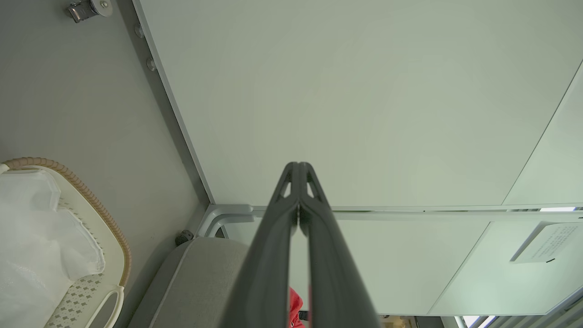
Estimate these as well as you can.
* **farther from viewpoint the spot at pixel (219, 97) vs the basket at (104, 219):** the spot at pixel (219, 97)
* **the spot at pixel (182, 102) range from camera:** 68.8 cm
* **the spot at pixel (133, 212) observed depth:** 62.2 cm
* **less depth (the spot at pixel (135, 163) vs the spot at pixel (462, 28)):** the spot at pixel (462, 28)
